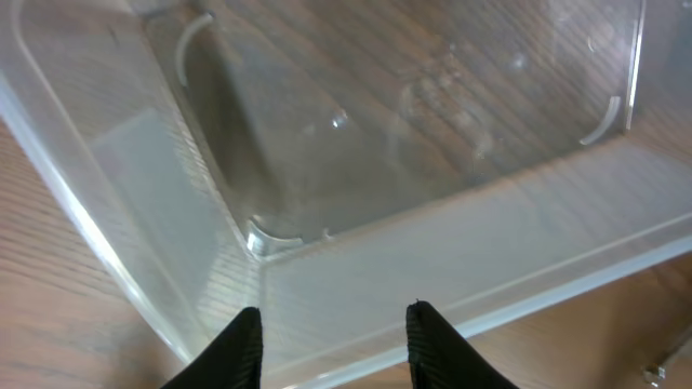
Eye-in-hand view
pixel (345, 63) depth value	20.2 cm
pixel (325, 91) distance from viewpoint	20.6 cm
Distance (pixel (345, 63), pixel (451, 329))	16.6 cm
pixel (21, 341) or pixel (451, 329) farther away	Pixel (21, 341)
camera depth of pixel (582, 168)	27.1 cm
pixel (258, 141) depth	21.0 cm
